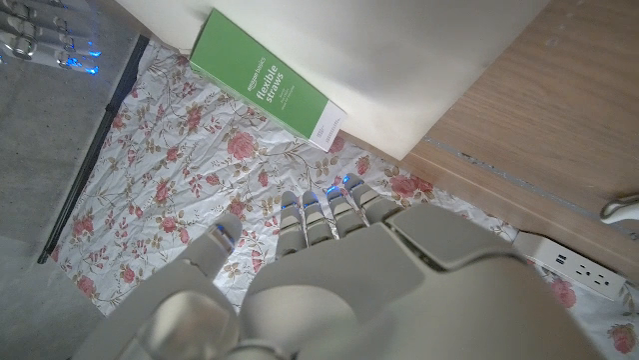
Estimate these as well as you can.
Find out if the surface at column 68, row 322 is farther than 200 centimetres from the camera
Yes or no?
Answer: no
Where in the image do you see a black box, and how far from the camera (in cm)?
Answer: This photo doesn't show any black box.
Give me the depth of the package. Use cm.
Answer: 28.7 centimetres
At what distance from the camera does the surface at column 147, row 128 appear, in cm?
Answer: 75.7 centimetres
